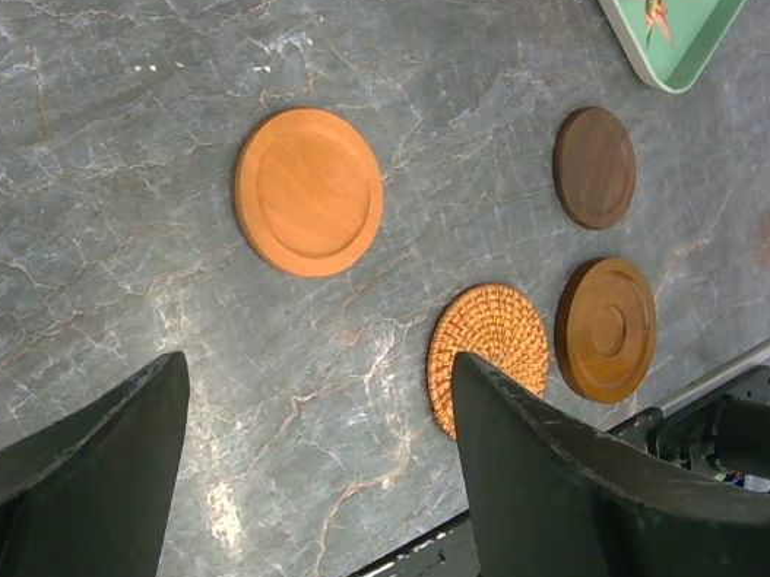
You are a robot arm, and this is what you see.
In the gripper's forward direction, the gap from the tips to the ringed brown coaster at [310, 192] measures 17.3 cm.
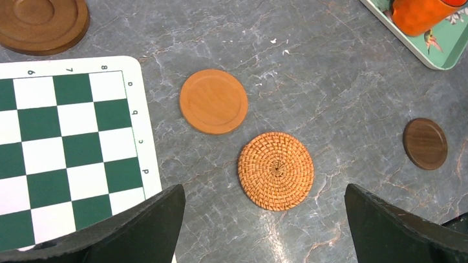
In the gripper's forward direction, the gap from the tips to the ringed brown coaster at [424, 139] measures 23.7 cm.
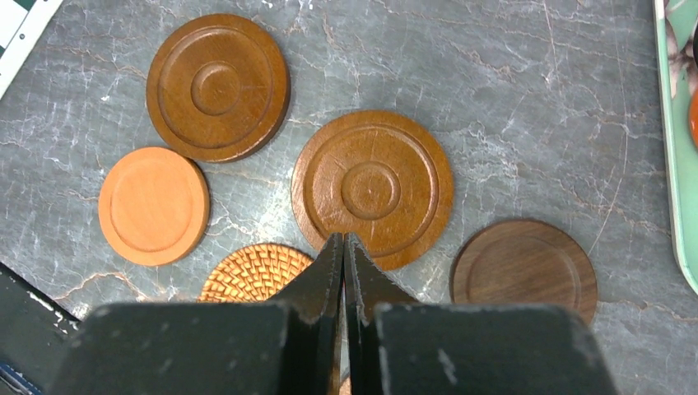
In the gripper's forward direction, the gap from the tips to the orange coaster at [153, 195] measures 8.9 cm.
